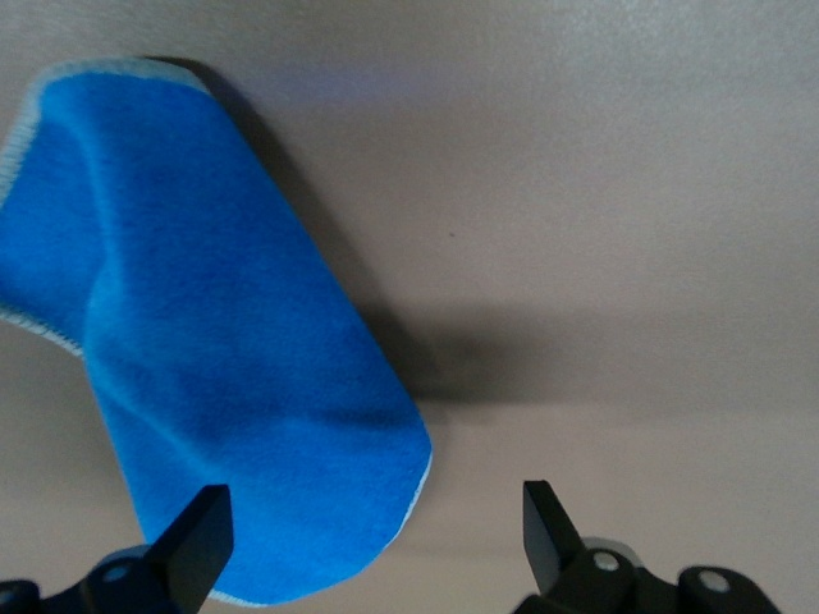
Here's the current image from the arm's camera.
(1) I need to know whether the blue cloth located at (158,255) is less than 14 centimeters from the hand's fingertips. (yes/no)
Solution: Yes.
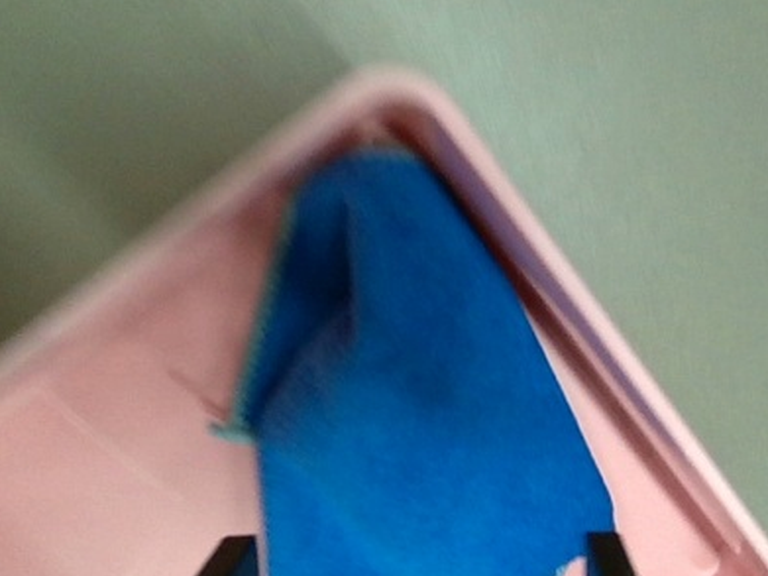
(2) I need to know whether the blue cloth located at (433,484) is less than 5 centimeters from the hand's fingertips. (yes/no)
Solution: No.
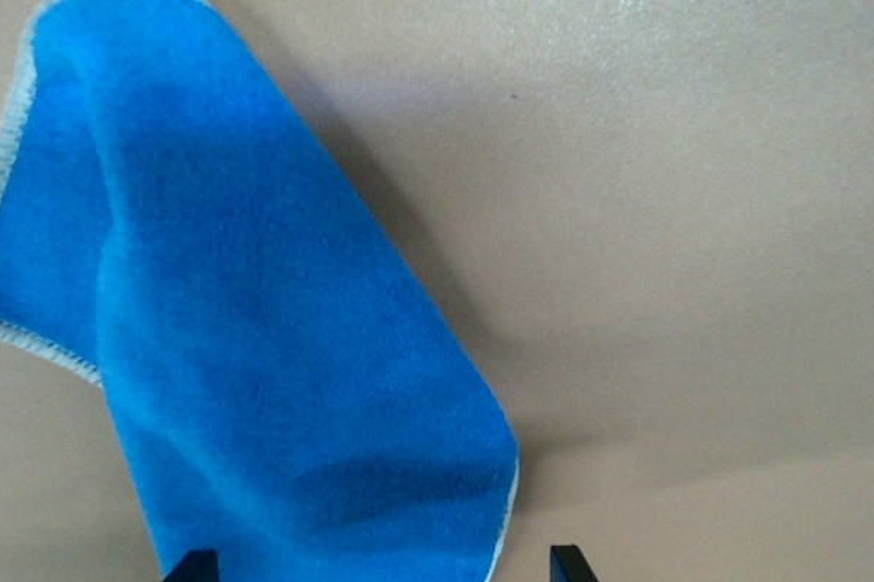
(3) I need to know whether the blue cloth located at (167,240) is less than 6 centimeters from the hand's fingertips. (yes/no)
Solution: No.
